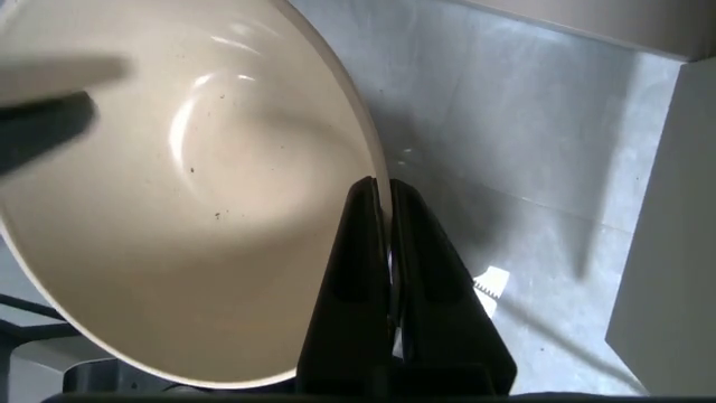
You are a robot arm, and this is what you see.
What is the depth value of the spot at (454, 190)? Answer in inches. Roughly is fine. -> About 26 in.
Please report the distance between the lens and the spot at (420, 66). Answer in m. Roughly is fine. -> Roughly 0.61 m from the viewpoint.
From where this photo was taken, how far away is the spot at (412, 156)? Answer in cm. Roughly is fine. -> Roughly 65 cm from the viewpoint.
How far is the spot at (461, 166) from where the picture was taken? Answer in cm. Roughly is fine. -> Maybe 64 cm.
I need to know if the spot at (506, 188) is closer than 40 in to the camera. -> yes
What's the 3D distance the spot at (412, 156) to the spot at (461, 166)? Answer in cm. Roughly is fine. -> I get 9 cm.
